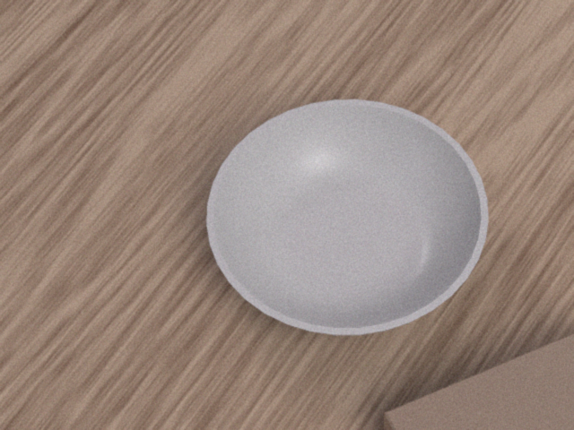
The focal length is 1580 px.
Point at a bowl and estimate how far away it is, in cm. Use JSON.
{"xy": [347, 217], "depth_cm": 67.7}
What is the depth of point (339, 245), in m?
0.669
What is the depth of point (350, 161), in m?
0.687
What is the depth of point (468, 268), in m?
0.631
